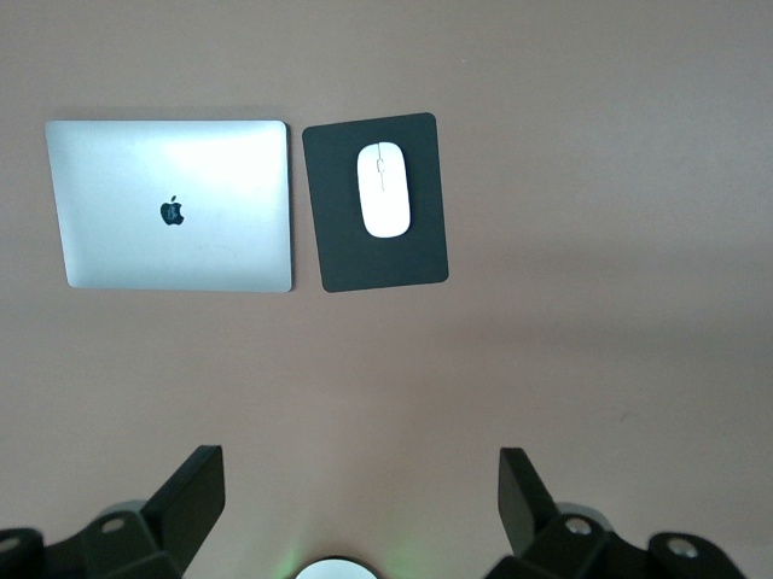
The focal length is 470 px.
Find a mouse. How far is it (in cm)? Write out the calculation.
Pixel: (382, 180)
Opposite edges: (378, 142), (388, 237)
Size in pixels = sqrt((388 - 378)^2 + (237 - 142)^2) = 96 px
True size ≈ 11.3 cm
Depth = focal length * true size / size in pixels = 470 * 11.3 / 96 = 55.3 cm
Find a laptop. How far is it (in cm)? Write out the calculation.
Pixel: (170, 204)
Opposite edges: (57, 206), (289, 206)
Size in pixels = 289 - 57 = 232 px
True size ≈ 30.3 cm
Depth = focal length * true size / size in pixels = 470 * 30.3 / 232 = 61.4 cm
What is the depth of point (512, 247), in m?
0.589
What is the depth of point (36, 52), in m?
0.563
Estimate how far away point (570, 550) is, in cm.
9.6
